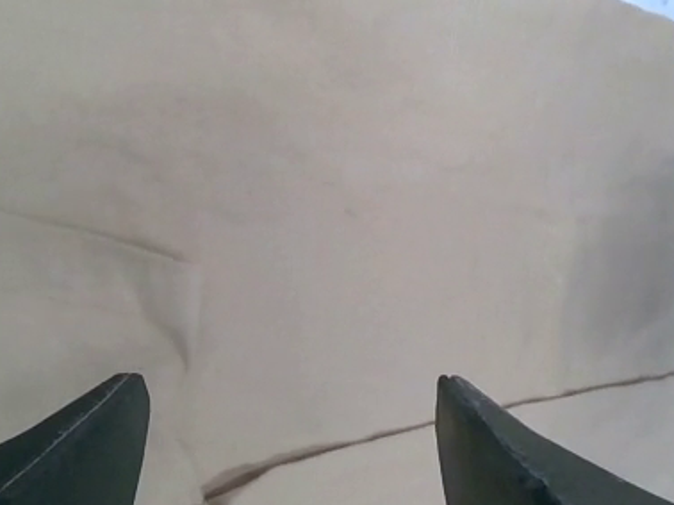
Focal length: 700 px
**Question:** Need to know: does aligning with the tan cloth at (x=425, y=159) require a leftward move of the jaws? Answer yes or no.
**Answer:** no

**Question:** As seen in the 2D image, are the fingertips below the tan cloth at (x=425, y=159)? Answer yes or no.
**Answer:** yes

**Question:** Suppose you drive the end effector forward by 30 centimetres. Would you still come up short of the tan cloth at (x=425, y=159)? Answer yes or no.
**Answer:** no

